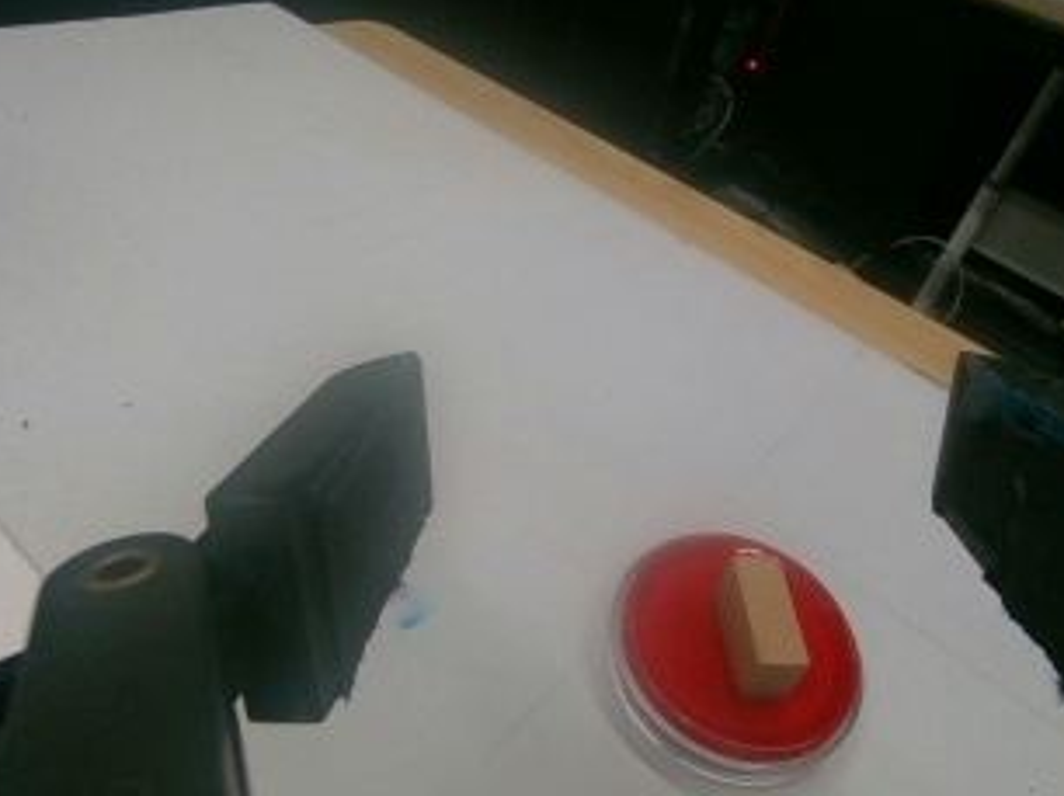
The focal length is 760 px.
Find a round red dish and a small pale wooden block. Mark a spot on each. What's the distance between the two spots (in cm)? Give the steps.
Round red dish: at (756, 738), depth ≈ 20.9 cm
Small pale wooden block: at (756, 616), depth ≈ 21.1 cm
Offset across the image ≈ 3.3 cm
Depth offset = 21.1 - 20.9 = 0.2 cm
Distance = √(offset across the image² + depth offset²) = √(3.3² + 0.2²) = 3.3 cm
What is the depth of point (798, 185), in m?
1.805
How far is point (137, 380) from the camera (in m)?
0.275
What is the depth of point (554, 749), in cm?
21.0
